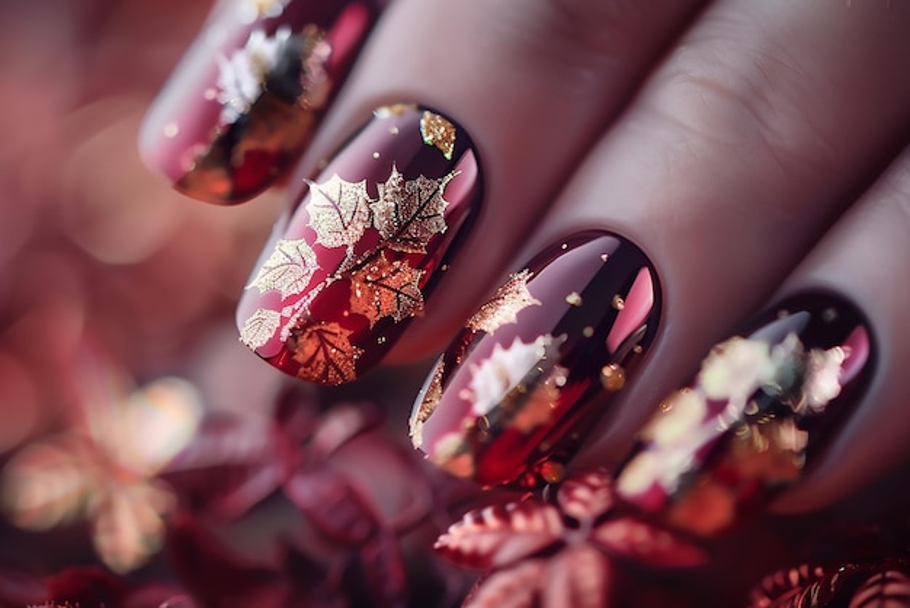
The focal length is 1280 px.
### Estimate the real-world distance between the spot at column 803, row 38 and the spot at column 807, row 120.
0.5 cm

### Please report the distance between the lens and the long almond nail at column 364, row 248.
7.2 cm

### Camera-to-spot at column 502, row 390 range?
7.1 cm

